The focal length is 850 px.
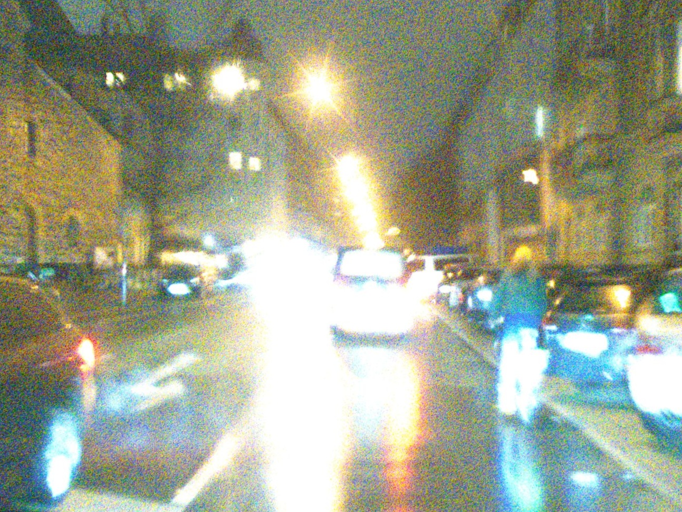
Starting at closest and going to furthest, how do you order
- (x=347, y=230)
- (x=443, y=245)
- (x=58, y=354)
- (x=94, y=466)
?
(x=58, y=354) < (x=94, y=466) < (x=443, y=245) < (x=347, y=230)

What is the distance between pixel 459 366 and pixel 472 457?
679cm

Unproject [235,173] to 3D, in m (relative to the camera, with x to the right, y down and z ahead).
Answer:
(-9.36, -7.03, 76.77)

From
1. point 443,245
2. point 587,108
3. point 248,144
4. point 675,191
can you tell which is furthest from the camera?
point 248,144

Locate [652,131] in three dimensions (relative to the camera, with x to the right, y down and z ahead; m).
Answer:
(8.72, -3.33, 23.47)

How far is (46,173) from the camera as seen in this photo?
38588 mm

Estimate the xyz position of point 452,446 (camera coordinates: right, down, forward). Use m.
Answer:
(0.99, 1.61, 7.49)

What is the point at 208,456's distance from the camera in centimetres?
705

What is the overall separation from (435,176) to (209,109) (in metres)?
21.7

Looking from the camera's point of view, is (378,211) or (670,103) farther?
(378,211)

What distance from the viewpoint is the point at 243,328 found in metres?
20.1

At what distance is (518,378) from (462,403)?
135cm

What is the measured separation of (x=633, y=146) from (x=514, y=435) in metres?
22.7

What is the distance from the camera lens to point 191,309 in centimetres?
3504

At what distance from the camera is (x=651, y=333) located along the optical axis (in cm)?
733

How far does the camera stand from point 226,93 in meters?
77.0

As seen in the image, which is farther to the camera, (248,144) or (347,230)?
(248,144)

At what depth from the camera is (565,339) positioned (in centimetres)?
974

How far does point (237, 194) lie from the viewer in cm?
7692

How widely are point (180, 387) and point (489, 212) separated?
60.5m

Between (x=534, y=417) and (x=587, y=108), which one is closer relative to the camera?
(x=534, y=417)

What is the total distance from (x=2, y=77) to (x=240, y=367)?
26745 millimetres

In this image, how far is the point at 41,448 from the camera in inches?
213
